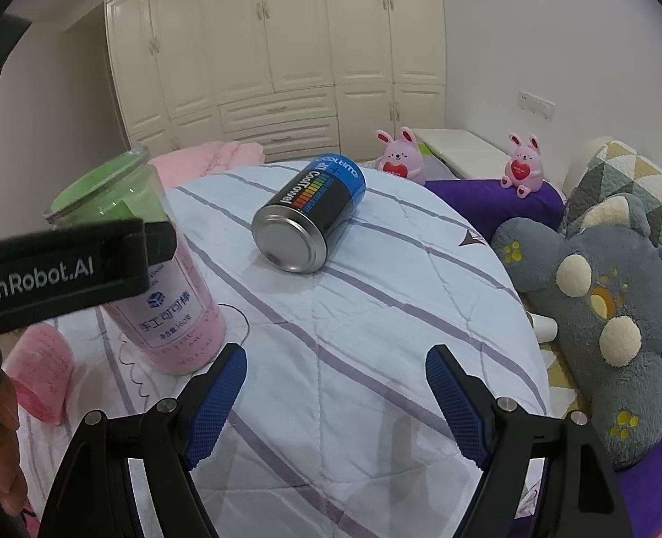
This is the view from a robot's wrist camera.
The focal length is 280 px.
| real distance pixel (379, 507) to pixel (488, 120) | 5.6 ft |
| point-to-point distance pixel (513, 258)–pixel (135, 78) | 7.9 ft |
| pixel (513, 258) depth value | 1.8 ft |
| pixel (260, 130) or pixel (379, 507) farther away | pixel (260, 130) |
